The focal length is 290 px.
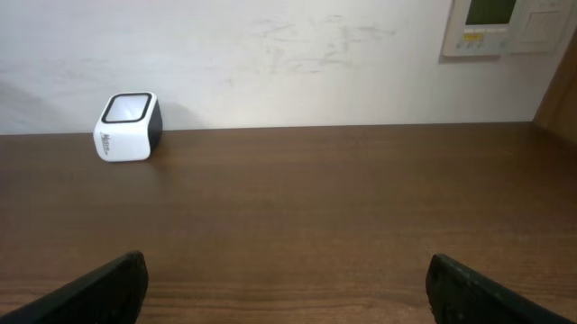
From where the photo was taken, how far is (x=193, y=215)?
0.382 metres

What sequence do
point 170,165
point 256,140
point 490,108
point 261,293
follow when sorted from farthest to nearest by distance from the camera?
point 490,108 > point 256,140 > point 170,165 > point 261,293

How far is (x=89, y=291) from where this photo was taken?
0.069 meters

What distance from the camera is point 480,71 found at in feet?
1.983

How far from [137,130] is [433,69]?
580mm

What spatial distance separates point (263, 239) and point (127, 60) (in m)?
0.462

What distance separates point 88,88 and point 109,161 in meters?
0.192

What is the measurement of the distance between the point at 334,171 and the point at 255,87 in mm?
254

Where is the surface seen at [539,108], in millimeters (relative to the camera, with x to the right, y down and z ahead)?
(568, -118, 648)

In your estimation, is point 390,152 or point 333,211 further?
point 390,152

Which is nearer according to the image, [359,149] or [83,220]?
[83,220]

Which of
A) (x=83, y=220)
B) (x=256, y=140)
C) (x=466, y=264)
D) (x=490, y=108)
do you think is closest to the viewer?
(x=466, y=264)

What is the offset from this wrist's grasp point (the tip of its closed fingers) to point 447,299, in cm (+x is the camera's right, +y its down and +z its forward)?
(4.7, 0.5, -1.2)

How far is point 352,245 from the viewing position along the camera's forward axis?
332mm

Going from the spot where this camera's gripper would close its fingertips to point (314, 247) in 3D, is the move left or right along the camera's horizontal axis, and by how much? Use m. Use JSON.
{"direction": "right", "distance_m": 0.032}

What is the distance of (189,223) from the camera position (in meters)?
0.368

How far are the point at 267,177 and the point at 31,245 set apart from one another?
0.304 metres

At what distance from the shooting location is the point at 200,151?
0.542 m

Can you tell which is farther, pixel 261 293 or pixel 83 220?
pixel 83 220

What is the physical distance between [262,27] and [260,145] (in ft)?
0.727

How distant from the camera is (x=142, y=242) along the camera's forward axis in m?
0.340

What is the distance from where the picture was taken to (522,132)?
1.978 feet

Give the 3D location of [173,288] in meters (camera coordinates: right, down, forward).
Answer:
(-0.110, 0.125, 0.285)

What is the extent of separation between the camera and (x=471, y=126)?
2.085 ft

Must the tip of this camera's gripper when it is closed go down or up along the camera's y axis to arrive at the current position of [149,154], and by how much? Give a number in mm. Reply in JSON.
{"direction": "up", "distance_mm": 46}

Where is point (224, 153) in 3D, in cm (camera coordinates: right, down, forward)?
(-11.2, -1.4, 53.7)

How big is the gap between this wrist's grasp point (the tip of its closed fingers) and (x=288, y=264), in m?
0.228
